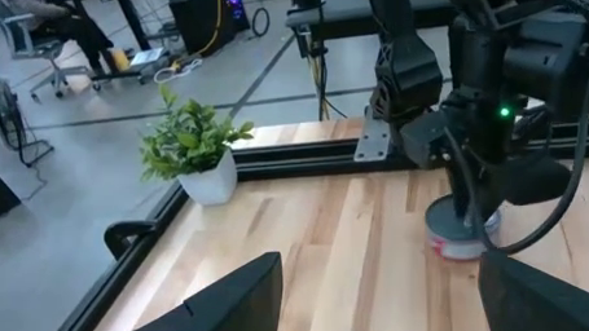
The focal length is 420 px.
For alignment with the can @ (457, 232), what lateral step should the arm take? [inches] Answer in a sentence.
=> The horizontal offset in the image from the tool tip to the can @ (457, 232) is 4.5in to the right.
How far is the can @ (457, 232) from where the picture was taken? [inches] Answer in a sentence.
=> The distance from the camera to the can @ (457, 232) is 18.5in.
